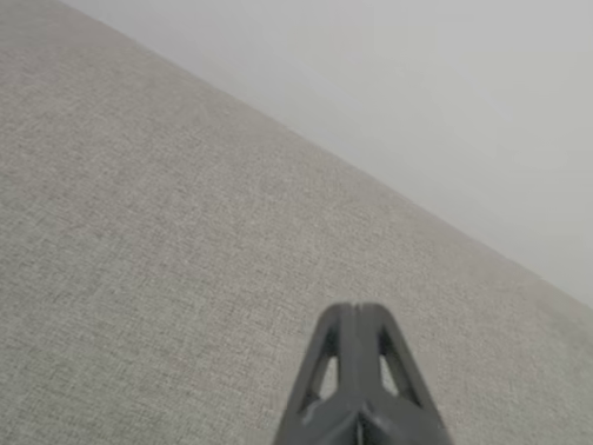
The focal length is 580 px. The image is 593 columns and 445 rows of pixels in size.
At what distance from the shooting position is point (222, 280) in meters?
0.283

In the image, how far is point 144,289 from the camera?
0.850ft

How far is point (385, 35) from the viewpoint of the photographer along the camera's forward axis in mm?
579

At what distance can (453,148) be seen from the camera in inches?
24.86

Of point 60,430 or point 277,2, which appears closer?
point 60,430

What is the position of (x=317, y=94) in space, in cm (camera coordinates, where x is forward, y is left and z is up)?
(62.1, -2.3, 13.6)

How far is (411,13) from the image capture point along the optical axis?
1.852 ft

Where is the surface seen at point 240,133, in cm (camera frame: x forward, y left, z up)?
(42.1, 3.9, 6.3)

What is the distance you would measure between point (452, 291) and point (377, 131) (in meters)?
0.293

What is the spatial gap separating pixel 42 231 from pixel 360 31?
0.412m

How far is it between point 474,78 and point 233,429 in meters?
0.477

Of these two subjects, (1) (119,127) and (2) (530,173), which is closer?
(1) (119,127)

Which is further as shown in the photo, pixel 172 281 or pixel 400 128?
pixel 400 128

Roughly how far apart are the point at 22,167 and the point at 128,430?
0.469 feet

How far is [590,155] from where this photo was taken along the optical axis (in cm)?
61.5

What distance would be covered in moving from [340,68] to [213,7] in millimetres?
138

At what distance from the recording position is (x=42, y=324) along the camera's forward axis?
0.226 meters

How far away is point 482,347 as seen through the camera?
34.0 cm

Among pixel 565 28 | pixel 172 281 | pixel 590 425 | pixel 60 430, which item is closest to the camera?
pixel 60 430

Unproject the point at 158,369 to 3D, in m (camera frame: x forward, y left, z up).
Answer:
(0.232, 0.053, -0.057)

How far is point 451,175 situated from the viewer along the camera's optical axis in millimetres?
649

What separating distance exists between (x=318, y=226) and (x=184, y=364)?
147mm

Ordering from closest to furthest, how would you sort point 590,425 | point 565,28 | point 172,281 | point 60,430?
point 60,430
point 172,281
point 590,425
point 565,28
